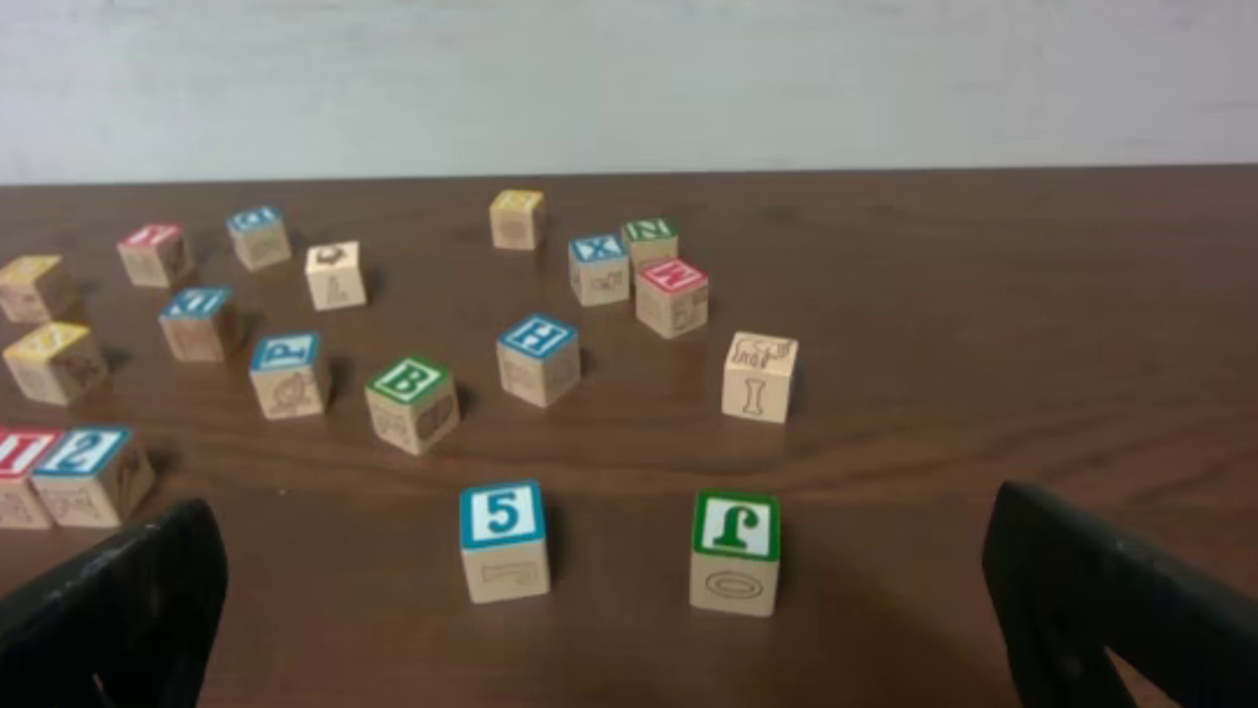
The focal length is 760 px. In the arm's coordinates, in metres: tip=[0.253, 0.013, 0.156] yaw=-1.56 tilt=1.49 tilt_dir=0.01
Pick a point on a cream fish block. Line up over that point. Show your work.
Cream fish block: pixel (56, 363)
Going straight down, the gripper lands: below the picture
Error right in the picture ≈ -0.279 m
Error up in the picture ≈ 0.247 m
Picture right, in the arm's axes = (cos(yaw), sin(yaw)) = (cos(-1.56), sin(-1.56)) = (0.011, -1.000)
Picture up, in the arm's axes = (-sin(yaw), cos(yaw)) = (1.000, 0.011)
Move = error right × picture right + error up × picture up = -0.279 × (0.011, -1.000) + 0.247 × (1.000, 0.011) = (0.244, 0.282) m
Goal = tip + move = (0.253, 0.013) + (0.244, 0.282) = (0.497, 0.295) m
Distance to move = √(0.244² + 0.282²) = 0.373 m
Lined up to begin with (within 0.02 m)? 0.373 ≥ 0.02, so no
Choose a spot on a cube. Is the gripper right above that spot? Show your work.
Cube: pixel (94, 474)
Going straight down, the gripper lands: below the picture
Error right in the picture ≈ -0.209 m
Error up in the picture ≈ 0.161 m
Picture right, in the arm's axes = (cos(yaw), sin(yaw)) = (cos(-1.56), sin(-1.56)) = (0.011, -1.000)
Picture up, in the arm's axes = (-sin(yaw), cos(yaw)) = (1.000, 0.011)
Move = error right × picture right + error up × picture up = -0.209 × (0.011, -1.000) + 0.161 × (1.000, 0.011) = (0.159, 0.211) m
Goal = tip + move = (0.253, 0.013) + (0.159, 0.211) = (0.412, 0.224) m
Distance to move = √(0.159² + 0.211²) = 0.264 m
Lined up (within 0.02 m)? 0.264 ≥ 0.02, so no
